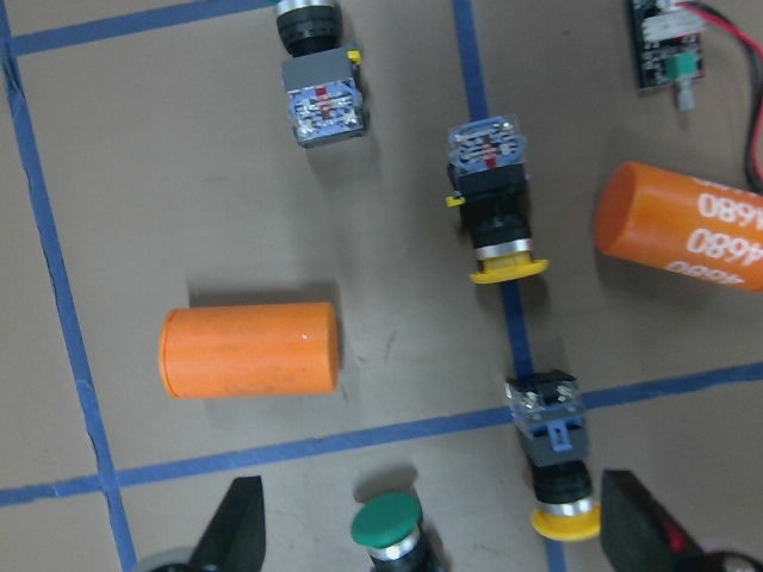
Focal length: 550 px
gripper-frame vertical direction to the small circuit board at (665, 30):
up
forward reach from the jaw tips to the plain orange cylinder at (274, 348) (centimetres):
10.1
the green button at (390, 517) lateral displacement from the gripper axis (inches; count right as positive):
-0.4
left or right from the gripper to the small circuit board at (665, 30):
right
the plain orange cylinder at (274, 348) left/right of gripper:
left
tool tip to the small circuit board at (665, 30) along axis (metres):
0.135
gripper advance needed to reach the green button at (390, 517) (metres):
0.121
